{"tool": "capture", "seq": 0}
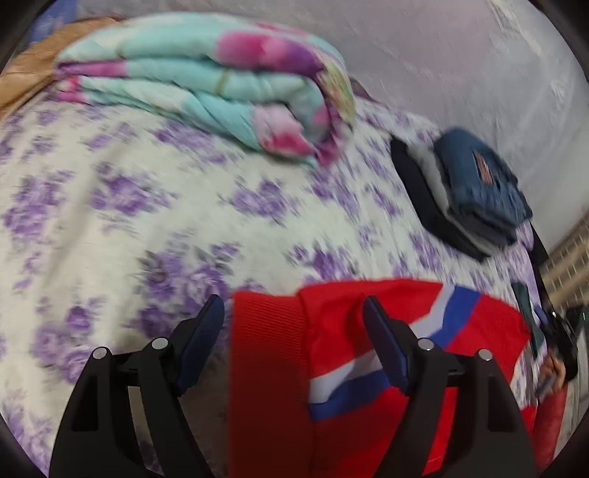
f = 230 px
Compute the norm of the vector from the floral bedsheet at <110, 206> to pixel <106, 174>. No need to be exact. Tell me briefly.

3 cm

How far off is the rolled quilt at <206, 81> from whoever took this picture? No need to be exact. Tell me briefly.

Somewhere near 16 cm.

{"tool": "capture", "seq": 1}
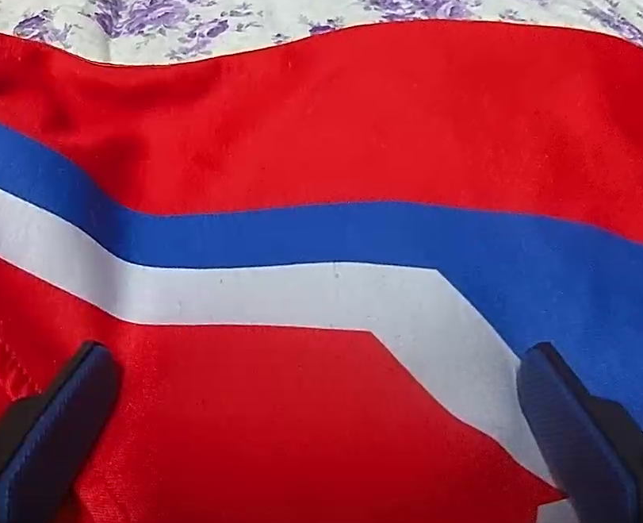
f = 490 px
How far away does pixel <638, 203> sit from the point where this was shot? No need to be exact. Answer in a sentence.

The camera is 14 cm from pixel <638, 203>.

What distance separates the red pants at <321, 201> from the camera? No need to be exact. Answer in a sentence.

I'd say 14 cm.

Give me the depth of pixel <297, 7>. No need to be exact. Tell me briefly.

23 cm.

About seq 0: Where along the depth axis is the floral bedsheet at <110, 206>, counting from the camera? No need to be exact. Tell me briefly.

Looks like 11 cm.

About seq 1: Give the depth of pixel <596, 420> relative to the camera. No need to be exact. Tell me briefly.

About 7 cm.

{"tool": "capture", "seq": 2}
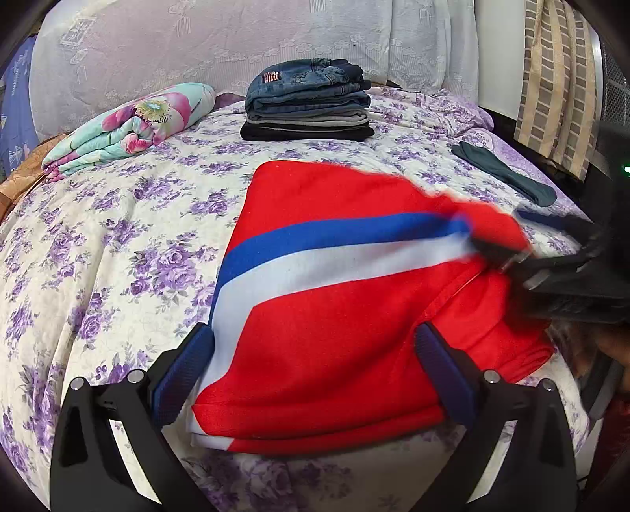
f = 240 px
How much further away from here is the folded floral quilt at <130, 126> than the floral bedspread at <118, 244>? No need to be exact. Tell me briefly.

15 cm behind.

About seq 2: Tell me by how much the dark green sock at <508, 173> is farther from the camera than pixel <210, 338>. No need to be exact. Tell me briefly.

27 cm behind.

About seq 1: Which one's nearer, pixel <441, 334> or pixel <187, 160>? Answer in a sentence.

Pixel <441, 334> is the nearer one.

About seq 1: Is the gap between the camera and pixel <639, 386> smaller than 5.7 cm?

nope

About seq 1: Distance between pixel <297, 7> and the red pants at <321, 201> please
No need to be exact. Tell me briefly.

Best guess: 15 cm.

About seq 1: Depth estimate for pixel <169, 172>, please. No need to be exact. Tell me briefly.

About 14 cm from the camera.

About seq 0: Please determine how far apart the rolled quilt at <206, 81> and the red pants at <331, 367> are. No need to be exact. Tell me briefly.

Just about 25 cm.

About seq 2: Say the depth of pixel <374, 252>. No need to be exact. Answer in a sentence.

That's 12 cm.

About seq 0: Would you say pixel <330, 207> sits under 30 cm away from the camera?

yep

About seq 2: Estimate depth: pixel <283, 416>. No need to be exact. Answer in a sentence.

The depth is 7 cm.

